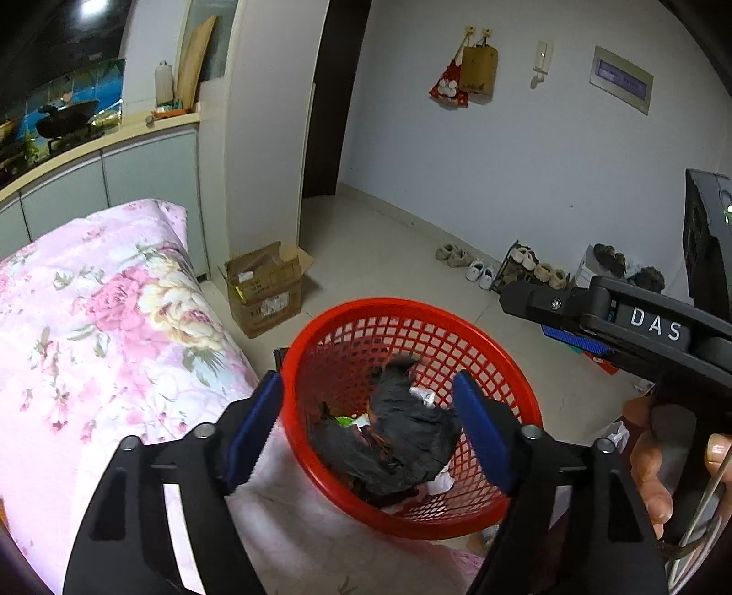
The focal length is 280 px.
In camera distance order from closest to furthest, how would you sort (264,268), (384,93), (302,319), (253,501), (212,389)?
(253,501) → (212,389) → (264,268) → (302,319) → (384,93)

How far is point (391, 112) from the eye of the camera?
167.4 cm

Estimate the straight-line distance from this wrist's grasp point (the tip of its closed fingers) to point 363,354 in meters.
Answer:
0.140

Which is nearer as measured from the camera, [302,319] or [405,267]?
[302,319]

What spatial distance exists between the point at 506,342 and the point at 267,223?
3.920 feet

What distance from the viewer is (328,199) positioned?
2.151 meters

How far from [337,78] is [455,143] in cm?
100.8

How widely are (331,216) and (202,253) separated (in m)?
1.033

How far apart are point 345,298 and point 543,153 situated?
4.503 feet

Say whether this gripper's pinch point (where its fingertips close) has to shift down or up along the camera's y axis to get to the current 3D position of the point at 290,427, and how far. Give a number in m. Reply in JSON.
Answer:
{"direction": "down", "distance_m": 0.033}

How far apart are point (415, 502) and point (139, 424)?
0.246 metres

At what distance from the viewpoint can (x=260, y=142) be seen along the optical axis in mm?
743

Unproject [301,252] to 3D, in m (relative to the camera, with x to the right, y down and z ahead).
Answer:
(-0.249, -0.198, 1.065)

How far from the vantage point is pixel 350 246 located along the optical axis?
1.635m

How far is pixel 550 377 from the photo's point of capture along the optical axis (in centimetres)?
112.1

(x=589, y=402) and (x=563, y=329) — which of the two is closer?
(x=563, y=329)

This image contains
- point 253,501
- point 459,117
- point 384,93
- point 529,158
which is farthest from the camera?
point 384,93

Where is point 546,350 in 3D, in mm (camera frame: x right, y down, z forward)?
(953, 246, 1256)

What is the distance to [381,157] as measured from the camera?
1.915 metres

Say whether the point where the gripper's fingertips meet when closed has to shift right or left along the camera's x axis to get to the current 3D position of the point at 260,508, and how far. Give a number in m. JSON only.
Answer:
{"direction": "left", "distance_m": 0.049}

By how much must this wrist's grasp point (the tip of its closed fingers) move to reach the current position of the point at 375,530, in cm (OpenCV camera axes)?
(0.5, 7.7, -2.4)

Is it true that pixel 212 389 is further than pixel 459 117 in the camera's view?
No

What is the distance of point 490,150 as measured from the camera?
1399 millimetres

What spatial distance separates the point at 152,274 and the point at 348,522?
0.247 m

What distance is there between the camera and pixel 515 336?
1.300 m

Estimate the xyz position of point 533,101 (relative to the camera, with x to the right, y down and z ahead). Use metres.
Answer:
(0.941, -1.136, 1.066)

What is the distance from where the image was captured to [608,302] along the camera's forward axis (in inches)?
2.68
